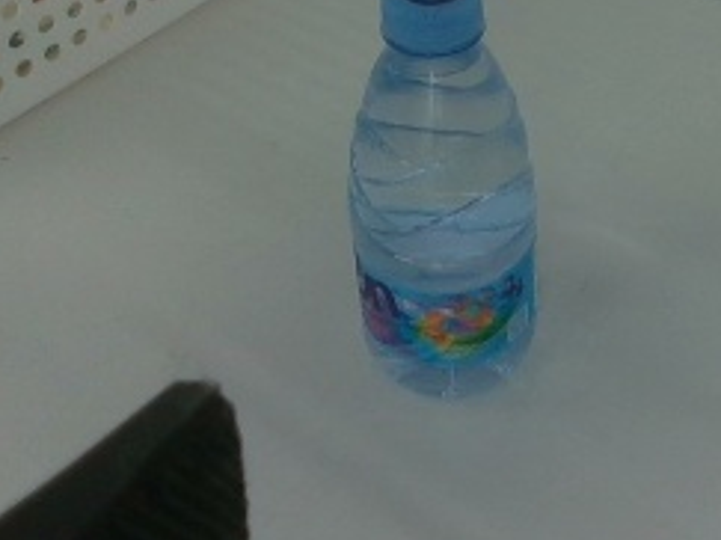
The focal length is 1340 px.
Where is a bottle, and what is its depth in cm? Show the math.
Location: (437, 146)
Edge pixels: (351, 186), (531, 175)
Size in pixels = sqrt((531 - 351)^2 + (186 - 175)^2) = 180 px
Actual size: about 5.9 cm
Depth = focal length * actual size / size in pixels = 1340 * 5.9 / 180 = 43.9 cm
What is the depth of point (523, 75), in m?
0.673
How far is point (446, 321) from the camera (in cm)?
45.4
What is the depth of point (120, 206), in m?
0.596
